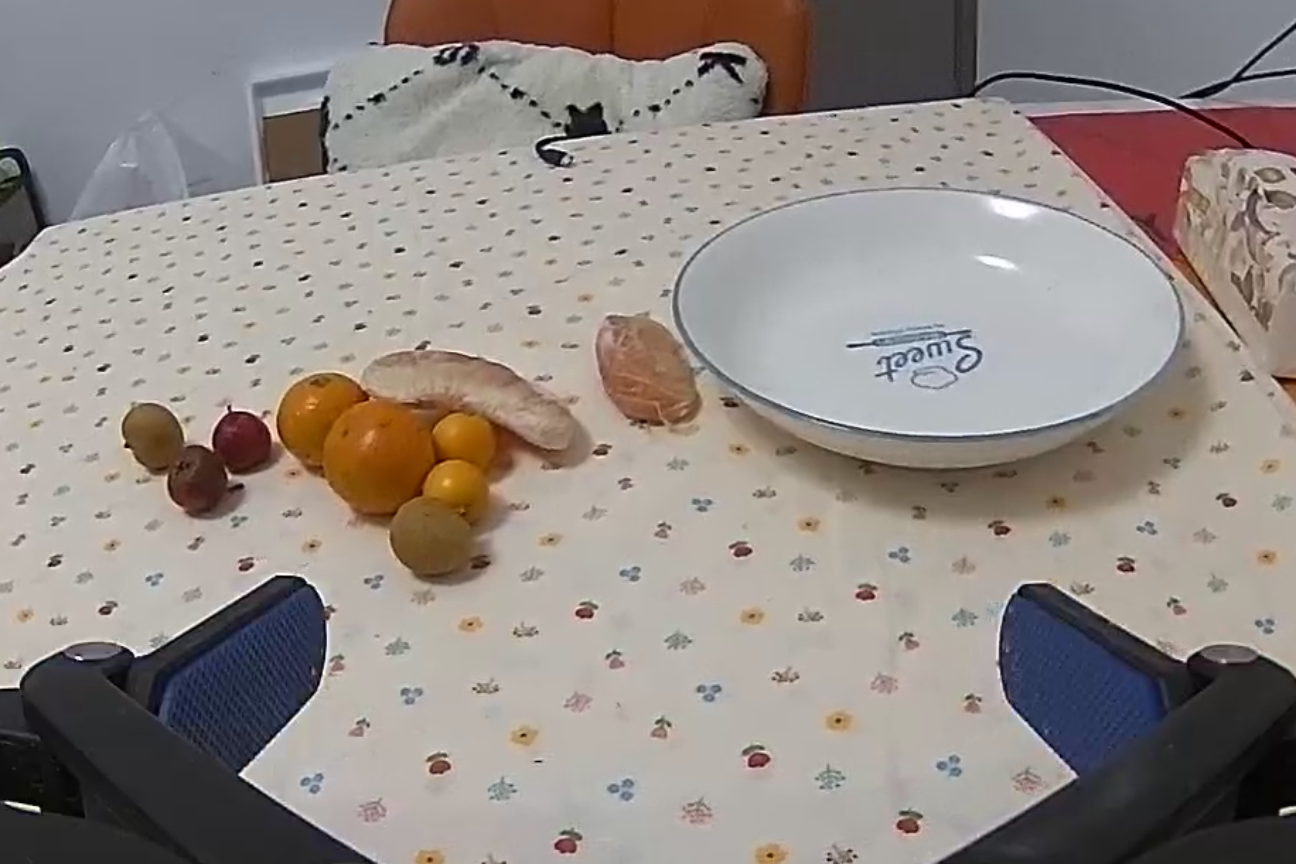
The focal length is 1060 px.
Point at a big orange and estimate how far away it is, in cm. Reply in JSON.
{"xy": [379, 458], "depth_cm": 35.9}
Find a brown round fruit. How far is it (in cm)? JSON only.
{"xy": [150, 432], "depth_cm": 39.9}
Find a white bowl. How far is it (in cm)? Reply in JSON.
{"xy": [890, 324], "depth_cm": 45.1}
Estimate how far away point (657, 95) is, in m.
1.003
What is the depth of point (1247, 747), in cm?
7.1
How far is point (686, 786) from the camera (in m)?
0.263
